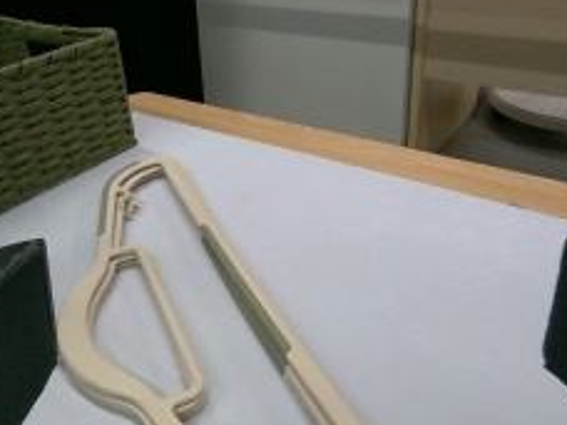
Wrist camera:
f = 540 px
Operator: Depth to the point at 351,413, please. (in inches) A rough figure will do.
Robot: I'd say 11 in.
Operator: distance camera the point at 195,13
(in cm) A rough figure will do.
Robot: Depth: 154 cm.
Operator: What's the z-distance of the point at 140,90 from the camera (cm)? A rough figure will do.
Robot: 148 cm.
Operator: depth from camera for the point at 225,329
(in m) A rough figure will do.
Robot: Looks like 0.34 m.
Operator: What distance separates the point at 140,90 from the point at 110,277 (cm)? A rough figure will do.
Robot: About 119 cm.
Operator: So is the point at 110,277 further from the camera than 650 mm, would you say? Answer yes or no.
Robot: No
